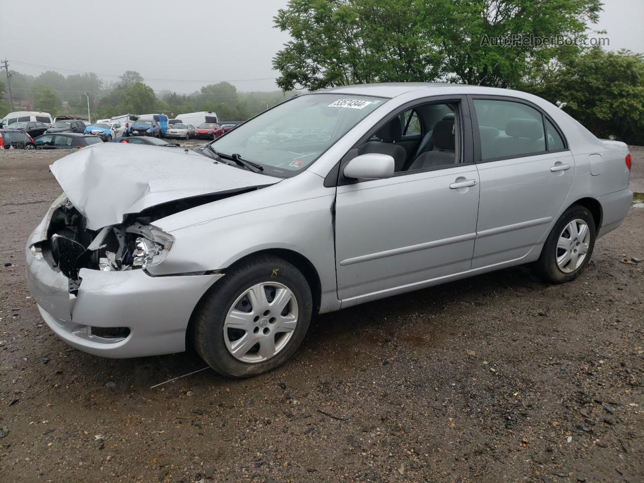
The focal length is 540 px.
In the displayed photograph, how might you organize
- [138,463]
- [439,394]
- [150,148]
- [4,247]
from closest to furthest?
[138,463] < [439,394] < [150,148] < [4,247]

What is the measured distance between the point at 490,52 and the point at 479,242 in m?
20.9

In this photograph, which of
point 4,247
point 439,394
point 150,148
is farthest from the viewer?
point 4,247

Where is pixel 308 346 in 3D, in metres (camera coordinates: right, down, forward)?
(-0.09, 0.68, 3.50)

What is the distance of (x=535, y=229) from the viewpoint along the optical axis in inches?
164

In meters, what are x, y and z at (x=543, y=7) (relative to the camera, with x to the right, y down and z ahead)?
(8.91, -9.42, 21.84)

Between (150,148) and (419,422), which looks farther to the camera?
(150,148)

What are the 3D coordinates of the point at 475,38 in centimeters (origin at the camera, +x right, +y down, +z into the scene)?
(630, -833, 2236)

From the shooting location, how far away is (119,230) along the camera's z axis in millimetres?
2984

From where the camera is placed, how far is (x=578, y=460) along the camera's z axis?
2467mm

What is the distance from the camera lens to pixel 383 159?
306 cm

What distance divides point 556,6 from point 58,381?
2362 centimetres

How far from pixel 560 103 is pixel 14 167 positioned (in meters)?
25.4

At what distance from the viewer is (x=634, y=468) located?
2.42 metres

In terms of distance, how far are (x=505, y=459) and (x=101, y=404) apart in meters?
2.02

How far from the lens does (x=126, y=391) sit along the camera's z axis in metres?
2.95

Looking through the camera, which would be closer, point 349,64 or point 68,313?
point 68,313

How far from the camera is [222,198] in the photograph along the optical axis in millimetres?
2932

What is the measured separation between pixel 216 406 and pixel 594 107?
30.7m

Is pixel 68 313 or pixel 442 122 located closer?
pixel 68 313

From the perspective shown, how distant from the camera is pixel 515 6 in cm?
2295

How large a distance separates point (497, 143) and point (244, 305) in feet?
7.41

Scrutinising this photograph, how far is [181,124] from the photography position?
44.0 m
